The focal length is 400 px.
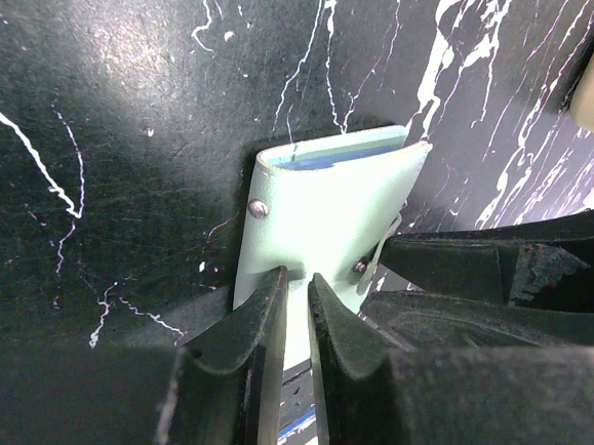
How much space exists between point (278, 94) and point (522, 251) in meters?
0.108

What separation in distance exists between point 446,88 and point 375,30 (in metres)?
0.060

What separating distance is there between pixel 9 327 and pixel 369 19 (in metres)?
0.130

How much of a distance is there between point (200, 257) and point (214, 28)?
0.069 meters

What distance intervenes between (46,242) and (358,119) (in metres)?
0.103

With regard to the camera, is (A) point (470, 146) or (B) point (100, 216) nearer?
(B) point (100, 216)

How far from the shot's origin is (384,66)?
0.448ft

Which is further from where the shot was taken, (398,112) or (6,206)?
(398,112)

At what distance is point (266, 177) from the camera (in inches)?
4.66

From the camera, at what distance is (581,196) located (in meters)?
0.548

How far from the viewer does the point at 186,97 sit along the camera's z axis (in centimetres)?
9.7

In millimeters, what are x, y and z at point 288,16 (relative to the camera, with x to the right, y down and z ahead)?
(-2, -53, 103)

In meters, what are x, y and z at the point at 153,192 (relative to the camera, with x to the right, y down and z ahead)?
(-0.038, -0.008, 0.106)

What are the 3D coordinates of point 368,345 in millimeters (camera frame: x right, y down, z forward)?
(14, 24, 79)

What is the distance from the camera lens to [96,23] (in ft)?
0.252

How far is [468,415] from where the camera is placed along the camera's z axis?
0.100 ft

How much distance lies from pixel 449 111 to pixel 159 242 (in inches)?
5.47

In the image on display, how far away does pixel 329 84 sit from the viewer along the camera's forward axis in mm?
125

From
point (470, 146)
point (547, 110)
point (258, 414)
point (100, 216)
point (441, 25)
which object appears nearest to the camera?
point (258, 414)

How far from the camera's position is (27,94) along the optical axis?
0.076m

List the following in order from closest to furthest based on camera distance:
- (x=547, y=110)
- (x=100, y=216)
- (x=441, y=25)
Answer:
(x=100, y=216) < (x=441, y=25) < (x=547, y=110)

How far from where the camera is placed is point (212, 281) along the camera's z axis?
14.2 cm

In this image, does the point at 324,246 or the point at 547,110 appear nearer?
the point at 324,246
